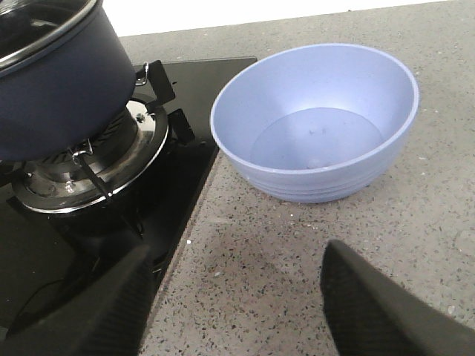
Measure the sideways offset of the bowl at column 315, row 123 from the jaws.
About 0.07 m to the right, I think.
